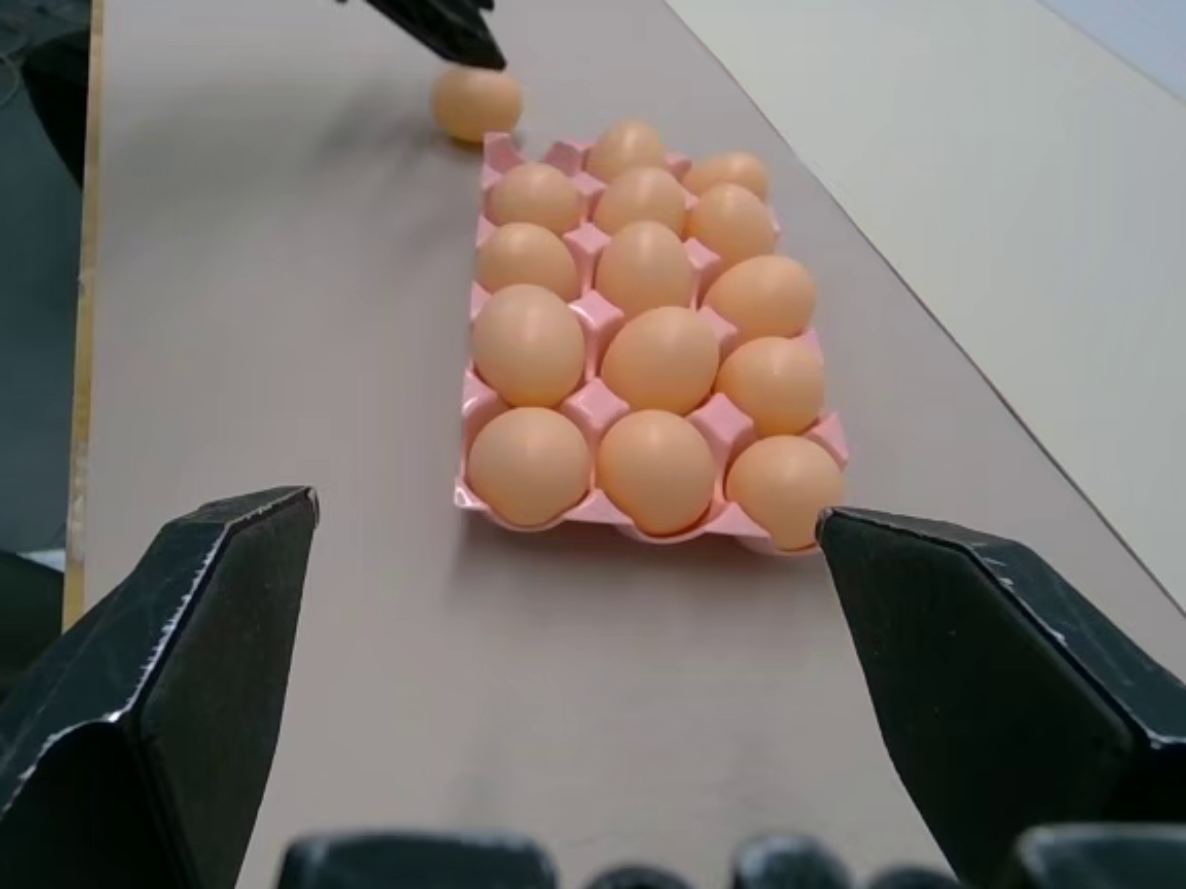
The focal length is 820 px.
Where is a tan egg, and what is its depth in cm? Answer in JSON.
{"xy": [785, 478], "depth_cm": 26.4}
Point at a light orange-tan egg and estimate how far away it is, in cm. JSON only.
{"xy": [657, 474], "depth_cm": 25.8}
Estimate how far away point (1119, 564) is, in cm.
30.1
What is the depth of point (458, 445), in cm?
30.9
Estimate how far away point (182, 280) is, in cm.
34.5
